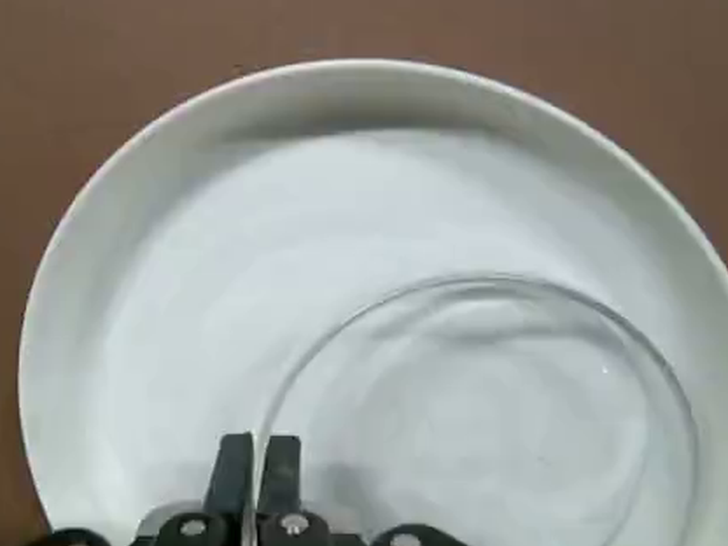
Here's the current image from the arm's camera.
Relative to the camera, the rimmed white disc seen at (133, 286) sits at a depth of 185 millimeters.
The rimmed white disc seen at (133, 286) and pixel (658, 308) are 134 millimeters apart.
Along the camera's viewing axis, pixel (273, 130) is 167 millimeters out.
A straight line from pixel (434, 457) to pixel (279, 184) would be 83 millimeters long.
Pixel (273, 130) lies at a distance from pixel (249, 28) of about 28 millimeters.
